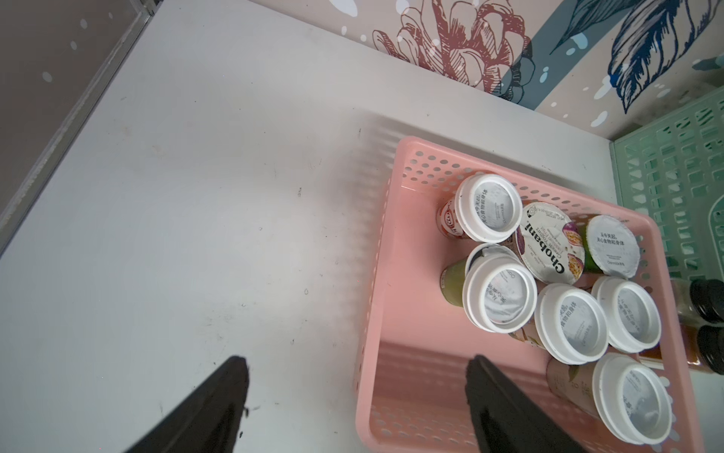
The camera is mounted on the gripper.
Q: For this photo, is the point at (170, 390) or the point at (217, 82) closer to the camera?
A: the point at (170, 390)
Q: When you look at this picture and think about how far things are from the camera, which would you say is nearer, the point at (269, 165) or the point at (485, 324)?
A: the point at (485, 324)
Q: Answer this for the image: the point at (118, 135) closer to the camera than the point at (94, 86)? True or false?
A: true
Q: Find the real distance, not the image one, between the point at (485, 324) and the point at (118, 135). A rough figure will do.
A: around 43 centimeters
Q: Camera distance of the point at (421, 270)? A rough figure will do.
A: around 31 centimeters
